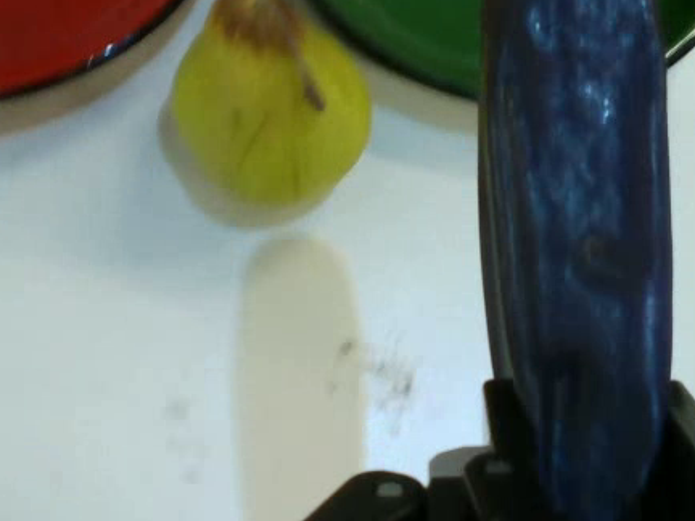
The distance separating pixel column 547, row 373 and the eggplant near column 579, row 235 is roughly 24mm.
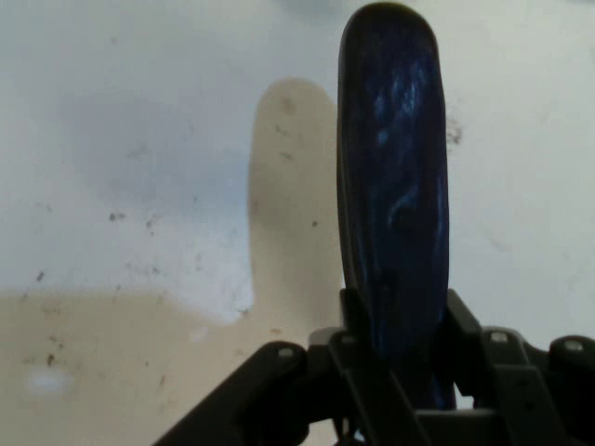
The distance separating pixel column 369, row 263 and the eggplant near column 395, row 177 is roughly 26mm.
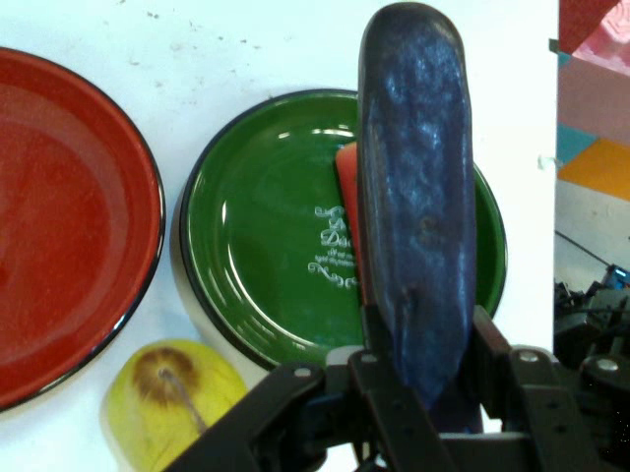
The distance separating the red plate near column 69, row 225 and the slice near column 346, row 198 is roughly 186mm.
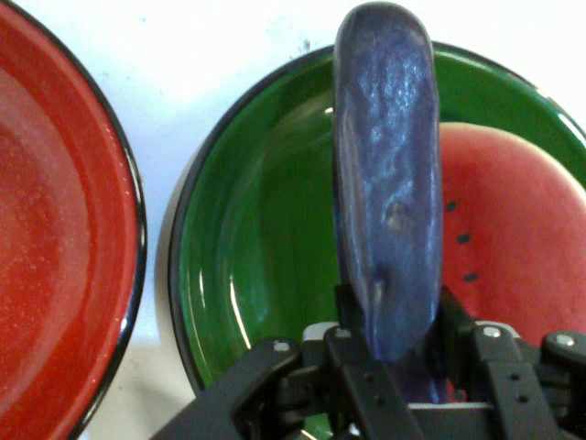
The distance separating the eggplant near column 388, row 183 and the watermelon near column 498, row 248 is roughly 104mm.
